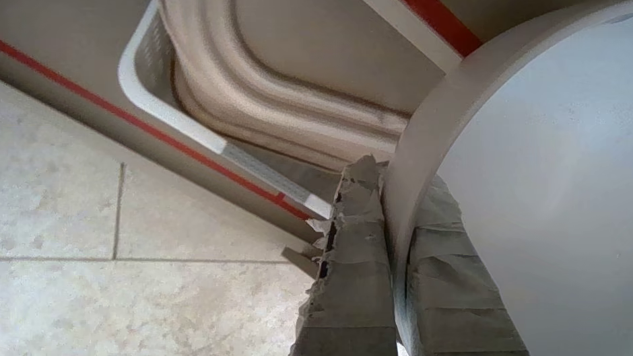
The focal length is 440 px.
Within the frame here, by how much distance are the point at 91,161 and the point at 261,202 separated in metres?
0.211

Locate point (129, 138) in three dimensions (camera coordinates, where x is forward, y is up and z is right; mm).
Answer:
(475, 40, -193)

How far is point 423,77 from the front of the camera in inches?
9.64

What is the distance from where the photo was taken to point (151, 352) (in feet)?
1.943

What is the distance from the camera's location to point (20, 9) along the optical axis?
451 millimetres

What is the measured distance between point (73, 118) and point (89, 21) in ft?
0.350

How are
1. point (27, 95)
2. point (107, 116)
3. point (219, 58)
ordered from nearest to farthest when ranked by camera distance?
point (219, 58)
point (27, 95)
point (107, 116)

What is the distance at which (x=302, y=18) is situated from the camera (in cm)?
22.4

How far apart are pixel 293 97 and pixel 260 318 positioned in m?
0.490

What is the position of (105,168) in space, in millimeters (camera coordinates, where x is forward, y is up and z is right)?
(558, 11, -257)

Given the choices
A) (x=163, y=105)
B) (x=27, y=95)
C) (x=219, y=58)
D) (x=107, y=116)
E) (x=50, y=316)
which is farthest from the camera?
(x=50, y=316)

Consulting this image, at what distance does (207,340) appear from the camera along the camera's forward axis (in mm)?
619

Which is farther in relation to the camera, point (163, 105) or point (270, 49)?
point (163, 105)

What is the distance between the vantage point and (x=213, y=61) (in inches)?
8.79

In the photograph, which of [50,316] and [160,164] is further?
[50,316]

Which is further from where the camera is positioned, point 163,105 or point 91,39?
point 91,39

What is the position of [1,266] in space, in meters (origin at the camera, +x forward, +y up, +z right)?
(0.526, -0.103, -0.361)

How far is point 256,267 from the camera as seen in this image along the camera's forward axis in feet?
2.096

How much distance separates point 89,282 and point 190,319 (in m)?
0.136

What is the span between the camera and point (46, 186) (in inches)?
21.15

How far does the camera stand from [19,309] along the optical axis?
535 millimetres

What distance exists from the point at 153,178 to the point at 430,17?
50.4 cm

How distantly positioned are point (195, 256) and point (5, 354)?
0.780 ft
